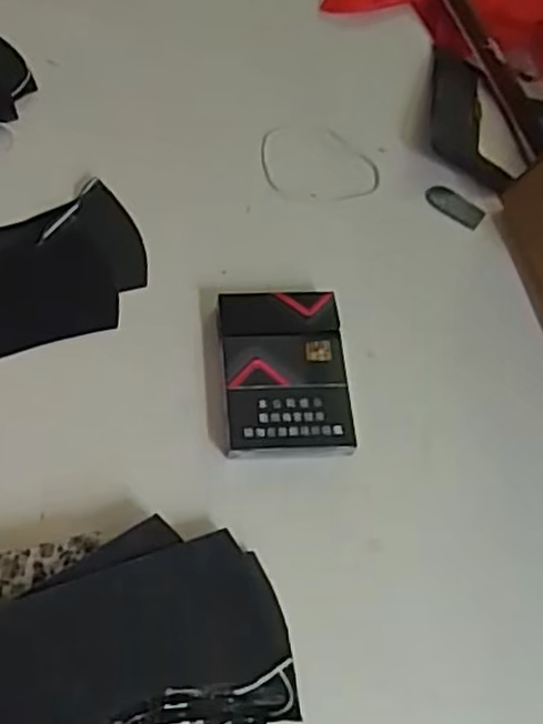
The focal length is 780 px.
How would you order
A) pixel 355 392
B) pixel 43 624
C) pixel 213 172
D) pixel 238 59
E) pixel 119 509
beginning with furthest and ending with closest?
1. pixel 238 59
2. pixel 213 172
3. pixel 355 392
4. pixel 119 509
5. pixel 43 624

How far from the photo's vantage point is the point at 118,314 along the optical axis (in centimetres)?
43.2

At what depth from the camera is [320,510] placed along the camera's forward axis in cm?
39.6

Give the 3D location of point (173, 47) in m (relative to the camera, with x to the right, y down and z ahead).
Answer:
(-0.068, -0.219, 0.531)

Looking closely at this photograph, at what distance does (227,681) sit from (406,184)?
0.32m

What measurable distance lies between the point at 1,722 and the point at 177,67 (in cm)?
40.8

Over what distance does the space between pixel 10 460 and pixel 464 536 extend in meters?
0.24

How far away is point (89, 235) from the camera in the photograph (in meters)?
0.45

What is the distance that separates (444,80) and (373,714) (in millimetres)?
397

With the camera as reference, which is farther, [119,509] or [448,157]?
[448,157]

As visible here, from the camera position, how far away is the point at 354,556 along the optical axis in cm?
39.2

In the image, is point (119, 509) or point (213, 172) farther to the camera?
point (213, 172)

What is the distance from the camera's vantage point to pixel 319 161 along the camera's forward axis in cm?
49.3

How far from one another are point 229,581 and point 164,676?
0.05 metres

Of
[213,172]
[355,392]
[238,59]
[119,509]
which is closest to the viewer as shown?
[119,509]

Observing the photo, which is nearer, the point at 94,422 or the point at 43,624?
the point at 43,624

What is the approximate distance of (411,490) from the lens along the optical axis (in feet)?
1.36

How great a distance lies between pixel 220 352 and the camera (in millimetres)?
423

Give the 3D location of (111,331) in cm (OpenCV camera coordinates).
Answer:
(-8.8, -1.7, 42.2)

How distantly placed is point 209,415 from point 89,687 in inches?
5.66

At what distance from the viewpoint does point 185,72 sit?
51.2cm

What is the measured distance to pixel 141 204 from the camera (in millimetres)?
458

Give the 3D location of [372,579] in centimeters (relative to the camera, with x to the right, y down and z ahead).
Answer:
(4.9, 10.6, 39.0)
